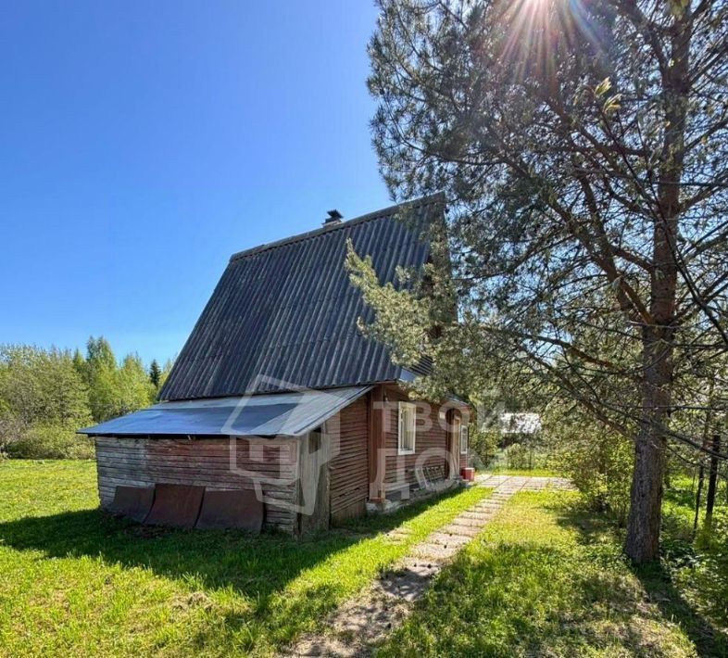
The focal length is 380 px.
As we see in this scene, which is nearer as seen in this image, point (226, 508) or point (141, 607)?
point (141, 607)

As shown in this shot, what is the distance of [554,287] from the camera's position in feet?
13.7

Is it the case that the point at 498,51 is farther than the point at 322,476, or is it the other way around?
the point at 322,476

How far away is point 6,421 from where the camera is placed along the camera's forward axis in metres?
22.0

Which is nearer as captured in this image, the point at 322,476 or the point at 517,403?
the point at 517,403

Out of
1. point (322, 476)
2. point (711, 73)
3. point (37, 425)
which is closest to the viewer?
point (711, 73)

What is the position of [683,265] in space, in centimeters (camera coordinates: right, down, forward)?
(199, -40, 235)

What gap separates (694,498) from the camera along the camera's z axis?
9.47m

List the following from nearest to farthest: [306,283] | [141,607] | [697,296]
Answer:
[697,296] < [141,607] < [306,283]

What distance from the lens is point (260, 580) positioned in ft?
15.1

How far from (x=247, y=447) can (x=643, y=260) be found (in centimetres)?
670

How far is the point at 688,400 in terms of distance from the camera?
178 inches

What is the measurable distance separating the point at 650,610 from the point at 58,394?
33.5m

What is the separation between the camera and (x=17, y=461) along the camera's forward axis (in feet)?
62.8

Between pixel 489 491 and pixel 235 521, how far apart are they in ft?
26.1

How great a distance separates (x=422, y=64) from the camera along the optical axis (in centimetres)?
401

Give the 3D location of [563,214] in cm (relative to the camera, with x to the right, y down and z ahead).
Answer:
(198, -114, 375)

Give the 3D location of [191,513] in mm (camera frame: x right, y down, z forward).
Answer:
(-3335, 3567, 7289)

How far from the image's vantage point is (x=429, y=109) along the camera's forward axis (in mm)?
4074

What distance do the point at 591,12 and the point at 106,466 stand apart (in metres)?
11.7

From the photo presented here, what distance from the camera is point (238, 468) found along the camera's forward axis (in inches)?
281

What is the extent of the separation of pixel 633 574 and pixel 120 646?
5758mm

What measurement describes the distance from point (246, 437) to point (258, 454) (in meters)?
0.38
